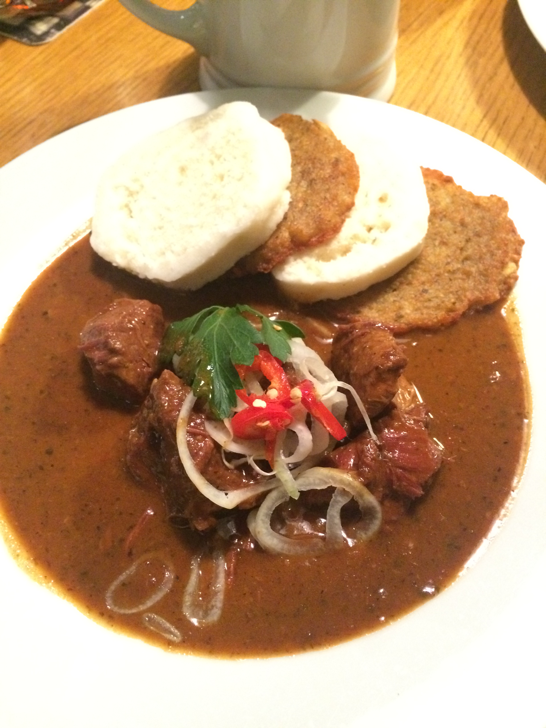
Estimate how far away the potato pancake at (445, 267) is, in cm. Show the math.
Endpoints: (488, 196), (401, 333)
True size ≈ 6.6 cm
Apparent size = √((488 − 401)² + (333 − 196)²) = 162 px
Focal length ≈ 610 px
Distance = focal length × true size / apparent size = 610 × 6.6 / 162 = 24.9 cm
